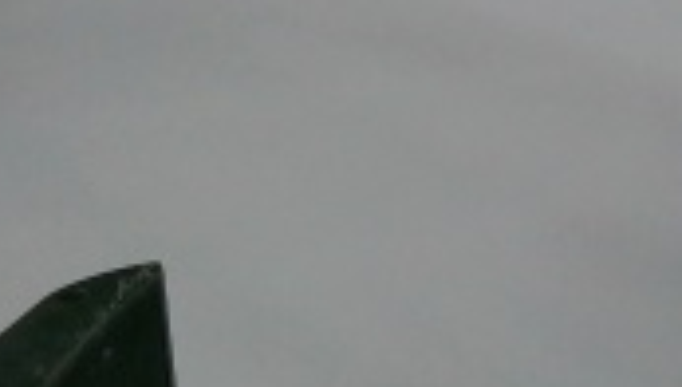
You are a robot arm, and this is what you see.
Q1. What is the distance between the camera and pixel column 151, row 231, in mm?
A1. Its depth is about 261 millimetres.

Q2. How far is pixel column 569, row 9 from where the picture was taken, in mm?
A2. About 309 millimetres from the camera.

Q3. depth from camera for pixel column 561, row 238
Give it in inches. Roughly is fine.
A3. Depth: 9 inches.

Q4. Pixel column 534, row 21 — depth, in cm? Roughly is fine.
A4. 31 centimetres or so.

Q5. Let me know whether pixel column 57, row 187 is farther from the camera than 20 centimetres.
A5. yes

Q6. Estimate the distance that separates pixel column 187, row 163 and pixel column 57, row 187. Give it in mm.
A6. Looks like 41 millimetres.

